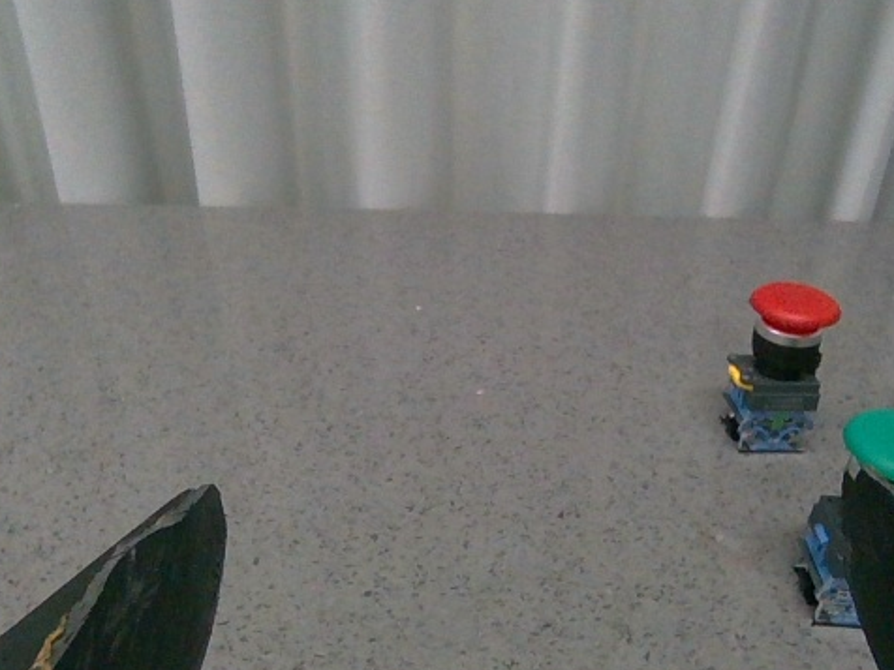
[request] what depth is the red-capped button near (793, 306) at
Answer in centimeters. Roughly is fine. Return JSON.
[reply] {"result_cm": 33}
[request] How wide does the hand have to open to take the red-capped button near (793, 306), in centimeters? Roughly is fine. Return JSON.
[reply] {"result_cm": 4}
